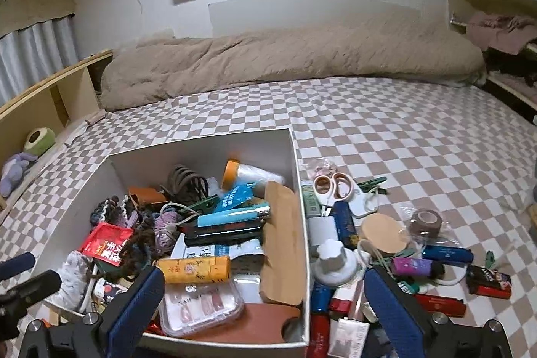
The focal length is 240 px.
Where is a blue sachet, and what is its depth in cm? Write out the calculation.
Position in the image: (235, 197)
Opposite edges: (216, 206), (252, 188)
Size in the image = √((252 − 216)² + (206 − 188)²) = 40 px
True size ≈ 4.8 cm
Distance = focal length × true size / size in the image = 240 × 4.8 / 40 = 28.8 cm
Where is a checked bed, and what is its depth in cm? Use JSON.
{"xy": [416, 136], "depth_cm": 46.7}
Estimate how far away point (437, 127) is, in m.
0.490
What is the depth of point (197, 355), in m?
0.159
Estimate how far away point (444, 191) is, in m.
0.330
